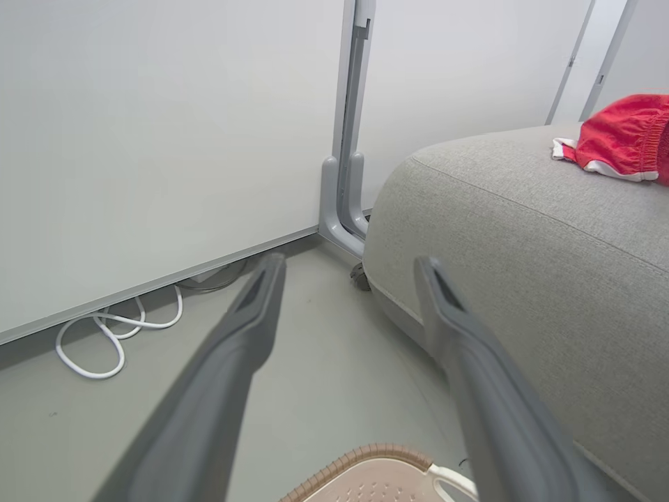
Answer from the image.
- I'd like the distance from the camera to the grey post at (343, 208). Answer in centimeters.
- 82.4 centimeters
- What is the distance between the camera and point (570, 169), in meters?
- 0.398 meters
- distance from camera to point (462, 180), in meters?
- 0.423 meters
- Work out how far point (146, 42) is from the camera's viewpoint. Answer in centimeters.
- 43.3 centimeters
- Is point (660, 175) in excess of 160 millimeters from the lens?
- Yes
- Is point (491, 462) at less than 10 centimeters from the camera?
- Yes
